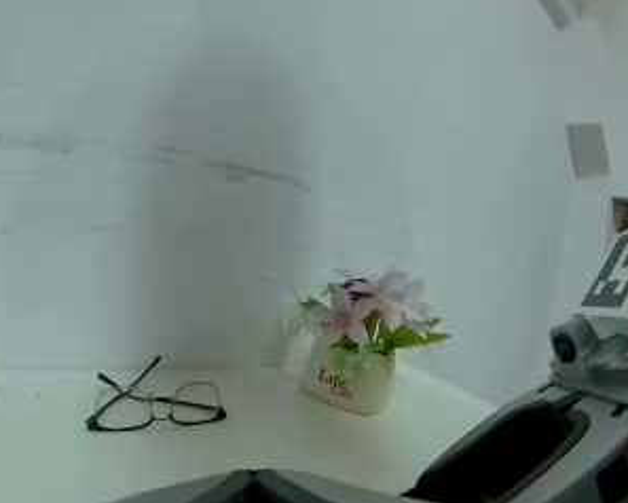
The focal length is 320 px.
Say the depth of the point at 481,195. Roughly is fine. 80 cm
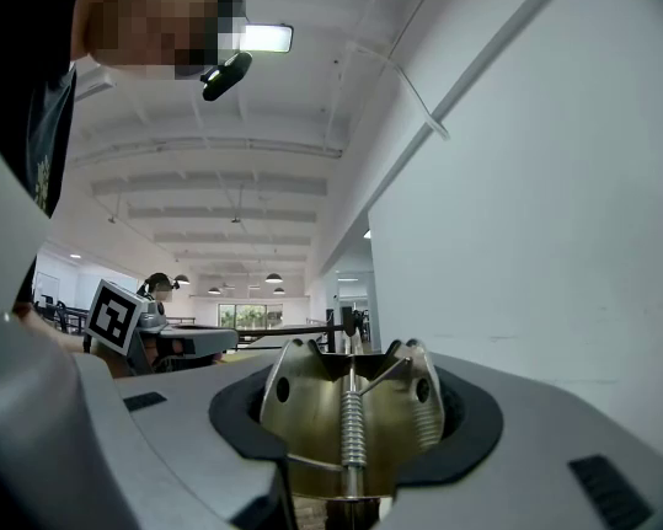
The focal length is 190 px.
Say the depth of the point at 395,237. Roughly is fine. 125 cm
